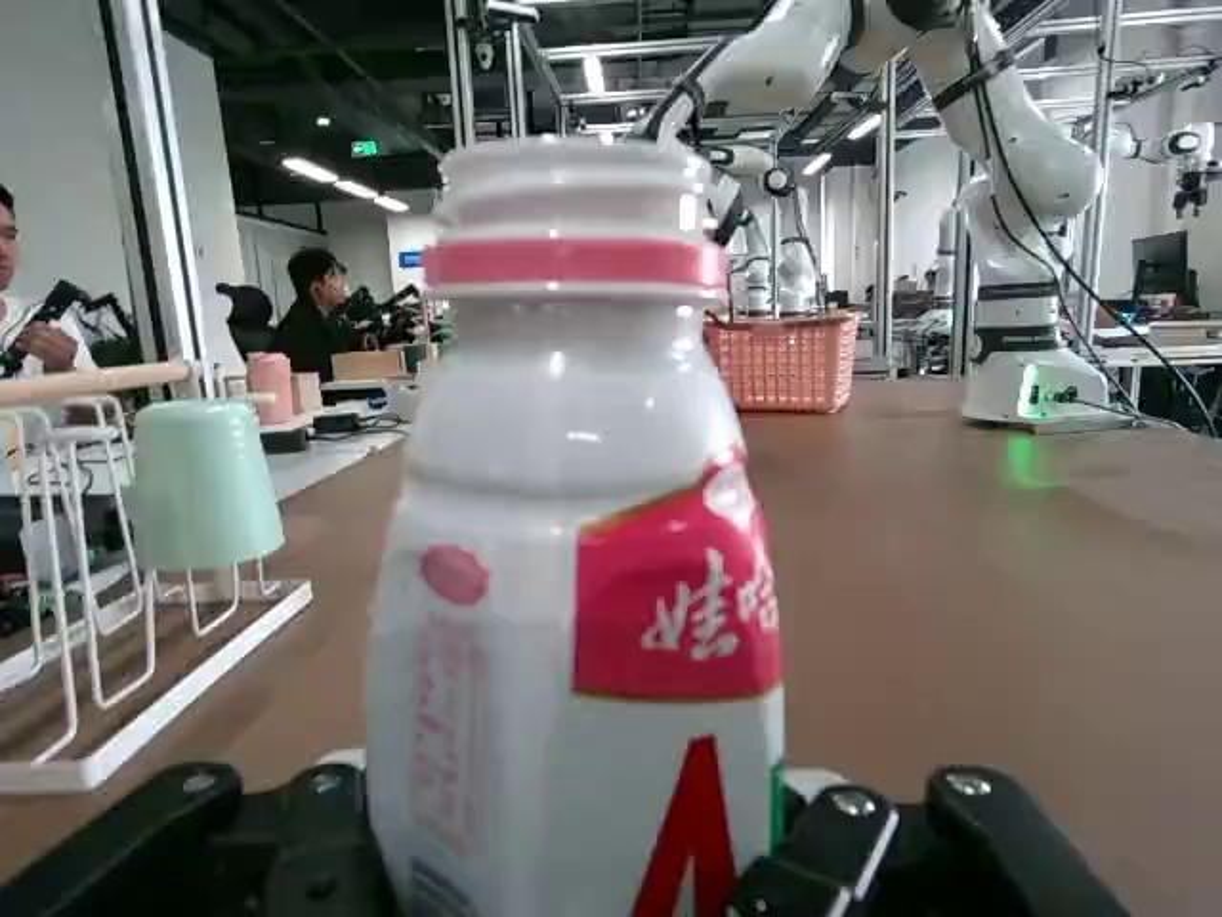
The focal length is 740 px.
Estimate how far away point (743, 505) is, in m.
0.092
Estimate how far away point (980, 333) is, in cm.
111.8
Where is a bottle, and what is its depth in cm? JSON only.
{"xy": [579, 730], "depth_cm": 8.5}
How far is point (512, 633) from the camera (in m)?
0.084
